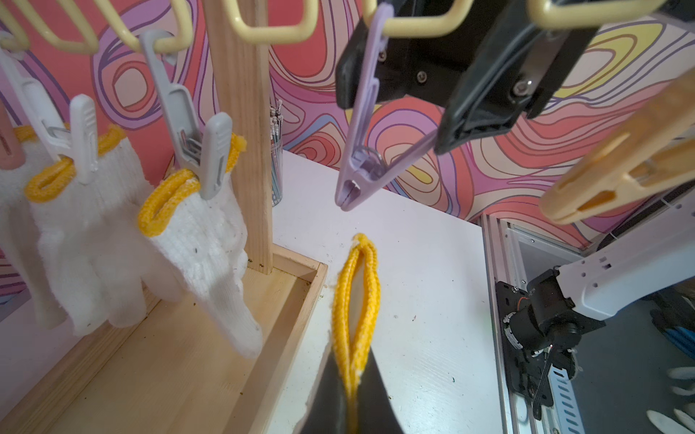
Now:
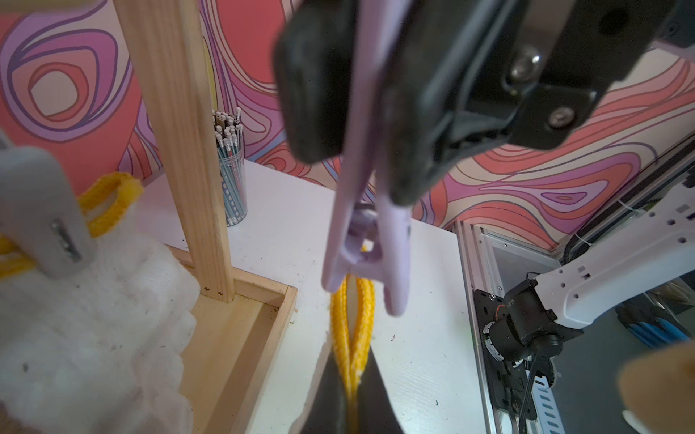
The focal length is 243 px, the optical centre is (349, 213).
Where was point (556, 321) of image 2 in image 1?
[574, 309]
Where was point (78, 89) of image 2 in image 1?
[147, 84]
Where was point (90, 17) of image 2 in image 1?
[159, 20]
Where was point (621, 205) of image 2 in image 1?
[664, 204]
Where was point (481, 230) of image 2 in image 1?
[508, 224]
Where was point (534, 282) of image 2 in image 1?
[556, 272]
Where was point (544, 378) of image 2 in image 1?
[564, 370]
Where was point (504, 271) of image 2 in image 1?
[529, 266]
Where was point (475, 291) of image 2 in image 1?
[497, 282]
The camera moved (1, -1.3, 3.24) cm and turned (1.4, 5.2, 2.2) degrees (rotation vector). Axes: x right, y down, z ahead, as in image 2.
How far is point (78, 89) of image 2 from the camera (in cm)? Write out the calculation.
Same point in image 1: (147, 84)
Lens distortion: small, but non-square pixels can throw off triangulation
Estimated depth ≈ 37.7 cm
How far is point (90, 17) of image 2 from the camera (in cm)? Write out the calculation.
Same point in image 1: (159, 20)
Lens distortion: small, but non-square pixels can throw off triangulation
Estimated depth ≈ 36.6 cm
